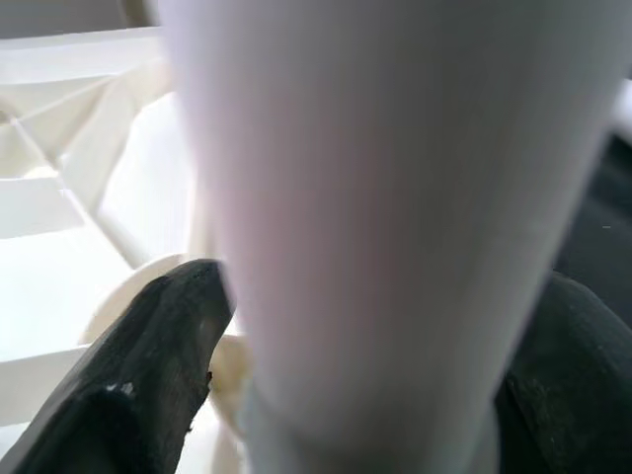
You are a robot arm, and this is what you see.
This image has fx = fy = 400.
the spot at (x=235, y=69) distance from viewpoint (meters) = 0.06
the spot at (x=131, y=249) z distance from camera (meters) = 0.16
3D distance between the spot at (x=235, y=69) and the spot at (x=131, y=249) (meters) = 0.11
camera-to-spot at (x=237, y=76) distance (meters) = 0.06
